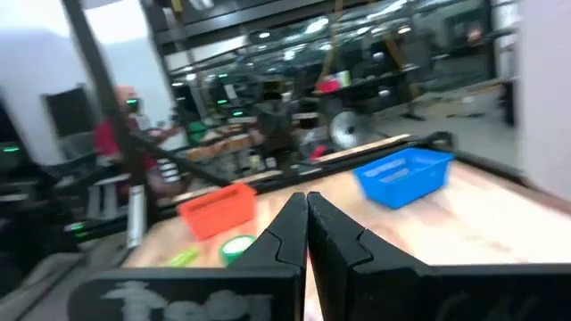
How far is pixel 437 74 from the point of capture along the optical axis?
4.040m

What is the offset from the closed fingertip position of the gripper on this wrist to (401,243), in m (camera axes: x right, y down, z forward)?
(0.157, 0.101, 0.300)

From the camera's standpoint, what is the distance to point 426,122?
3849mm

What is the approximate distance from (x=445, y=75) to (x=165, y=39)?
12.148 ft

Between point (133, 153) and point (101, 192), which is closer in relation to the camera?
point (133, 153)

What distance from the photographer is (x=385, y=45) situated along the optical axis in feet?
12.770

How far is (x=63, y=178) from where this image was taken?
2.681 feet

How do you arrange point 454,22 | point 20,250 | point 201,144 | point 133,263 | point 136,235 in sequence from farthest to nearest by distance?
point 454,22
point 20,250
point 201,144
point 136,235
point 133,263

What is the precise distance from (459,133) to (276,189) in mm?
3175

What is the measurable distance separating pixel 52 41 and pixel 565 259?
3768mm

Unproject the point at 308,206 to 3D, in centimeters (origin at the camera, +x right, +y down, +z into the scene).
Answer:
(0.8, 1.5, 9.2)

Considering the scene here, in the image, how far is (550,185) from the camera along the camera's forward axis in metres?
0.148

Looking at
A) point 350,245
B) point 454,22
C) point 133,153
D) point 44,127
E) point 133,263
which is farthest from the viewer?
point 454,22

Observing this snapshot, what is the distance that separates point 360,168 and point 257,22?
3552 mm

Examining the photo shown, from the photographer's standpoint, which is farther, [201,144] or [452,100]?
[452,100]

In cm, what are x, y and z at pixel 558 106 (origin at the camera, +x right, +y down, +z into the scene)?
(13.4, -2.6, 14.0)

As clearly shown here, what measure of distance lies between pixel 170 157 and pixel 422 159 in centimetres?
57.7

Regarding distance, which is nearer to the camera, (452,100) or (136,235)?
(136,235)

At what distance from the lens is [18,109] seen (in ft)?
8.842

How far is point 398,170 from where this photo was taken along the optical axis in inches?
23.60

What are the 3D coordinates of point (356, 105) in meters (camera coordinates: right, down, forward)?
(1.009, -0.746, 3.995)

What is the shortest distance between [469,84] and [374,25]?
1.593 metres

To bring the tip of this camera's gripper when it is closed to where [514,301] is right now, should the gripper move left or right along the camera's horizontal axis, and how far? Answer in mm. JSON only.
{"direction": "right", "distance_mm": 19}

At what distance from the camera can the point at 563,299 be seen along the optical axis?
0.036 m

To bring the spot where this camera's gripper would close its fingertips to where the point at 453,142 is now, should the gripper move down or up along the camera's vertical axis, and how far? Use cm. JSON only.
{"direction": "up", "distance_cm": 6.1}

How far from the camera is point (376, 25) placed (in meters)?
3.839

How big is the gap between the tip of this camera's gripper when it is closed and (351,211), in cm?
44.7
